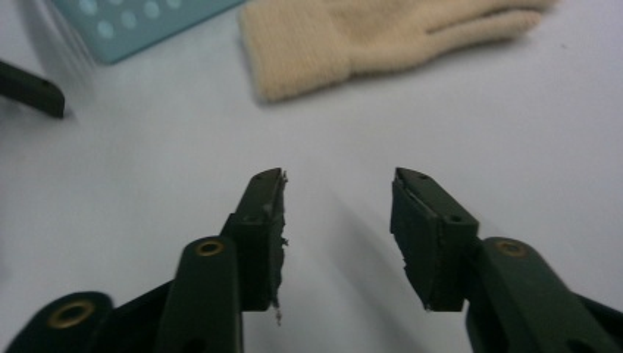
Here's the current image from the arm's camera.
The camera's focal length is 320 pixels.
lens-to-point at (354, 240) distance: 13.6 cm.
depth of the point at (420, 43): 17.7 cm.
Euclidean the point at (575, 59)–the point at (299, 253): 18.8 cm.
